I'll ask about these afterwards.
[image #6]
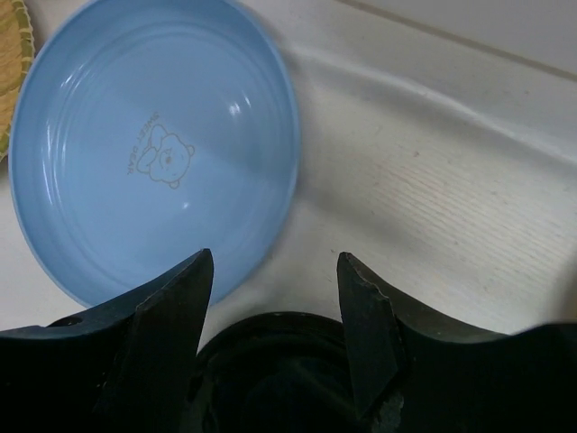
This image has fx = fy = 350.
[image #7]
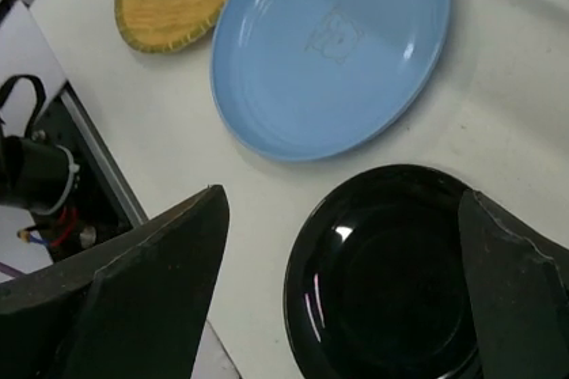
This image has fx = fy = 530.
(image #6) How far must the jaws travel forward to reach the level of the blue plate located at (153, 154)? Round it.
10 cm.
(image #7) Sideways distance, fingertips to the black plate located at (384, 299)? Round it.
Right 2 cm.
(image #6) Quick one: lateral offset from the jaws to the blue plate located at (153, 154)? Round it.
Left 8 cm.
